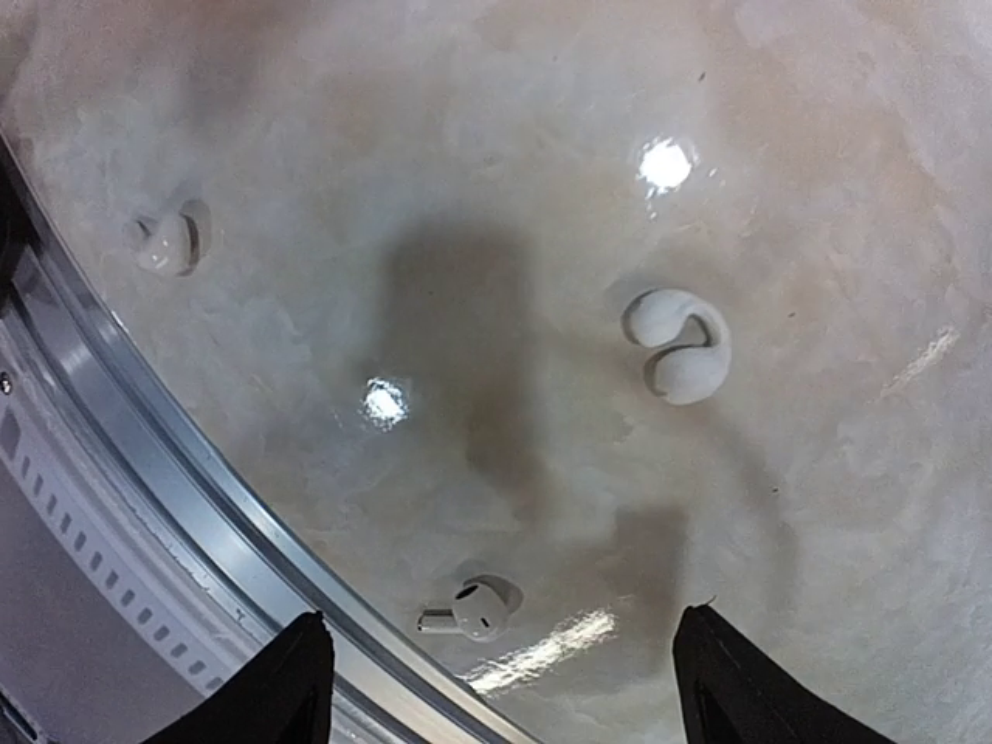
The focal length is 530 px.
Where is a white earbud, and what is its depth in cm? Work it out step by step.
Location: (684, 375)
Edge pixels: (662, 290), (705, 398)
Span in the image = √((705 - 662)² + (398 - 290)²) = 116 px
Actual span ≈ 2.8 cm
Distance from the camera = focal length · actual span / span in the image = 530 · 2.8 / 116 = 12.8 cm
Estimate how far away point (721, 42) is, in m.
0.11
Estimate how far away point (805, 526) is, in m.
0.14
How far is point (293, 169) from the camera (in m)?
0.13
